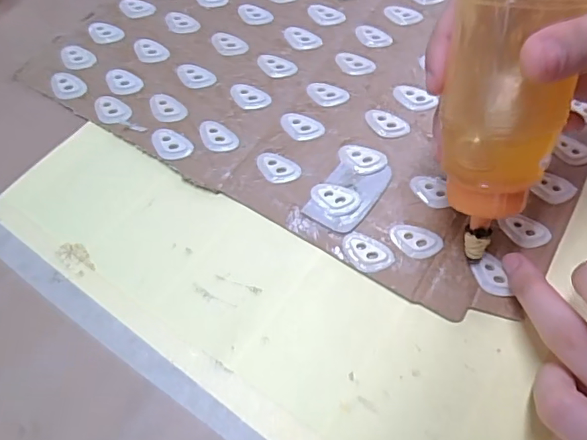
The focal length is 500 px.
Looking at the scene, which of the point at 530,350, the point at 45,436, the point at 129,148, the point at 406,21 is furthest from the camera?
the point at 406,21

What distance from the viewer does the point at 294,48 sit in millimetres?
318

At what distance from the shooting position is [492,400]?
0.22 meters

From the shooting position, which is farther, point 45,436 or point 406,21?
point 406,21

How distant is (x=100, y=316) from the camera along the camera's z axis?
0.773 ft

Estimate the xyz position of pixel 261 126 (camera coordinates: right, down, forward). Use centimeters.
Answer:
(-1.9, -5.4, 28.7)

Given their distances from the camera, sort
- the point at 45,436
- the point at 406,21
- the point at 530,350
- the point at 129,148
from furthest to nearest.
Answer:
the point at 406,21, the point at 129,148, the point at 530,350, the point at 45,436

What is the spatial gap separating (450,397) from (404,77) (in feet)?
0.61

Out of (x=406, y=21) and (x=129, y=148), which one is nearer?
(x=129, y=148)

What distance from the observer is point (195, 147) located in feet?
0.92

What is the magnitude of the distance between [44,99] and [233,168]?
5.07 inches

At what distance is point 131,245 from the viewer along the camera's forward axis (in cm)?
25.6

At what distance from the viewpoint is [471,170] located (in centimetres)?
20.6

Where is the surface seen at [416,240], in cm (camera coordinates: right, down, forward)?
(6.1, 1.0, 24.8)

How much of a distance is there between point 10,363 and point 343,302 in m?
0.15

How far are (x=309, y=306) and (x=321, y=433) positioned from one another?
0.06 metres

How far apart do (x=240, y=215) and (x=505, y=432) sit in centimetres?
15.8

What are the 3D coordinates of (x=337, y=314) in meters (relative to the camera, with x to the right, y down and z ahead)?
(0.021, 0.045, 0.237)

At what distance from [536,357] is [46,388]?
0.719ft

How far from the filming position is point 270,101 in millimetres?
295

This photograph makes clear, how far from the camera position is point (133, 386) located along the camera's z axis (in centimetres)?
21.9

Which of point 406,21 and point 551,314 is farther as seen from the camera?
point 406,21

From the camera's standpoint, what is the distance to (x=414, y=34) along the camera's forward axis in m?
0.32
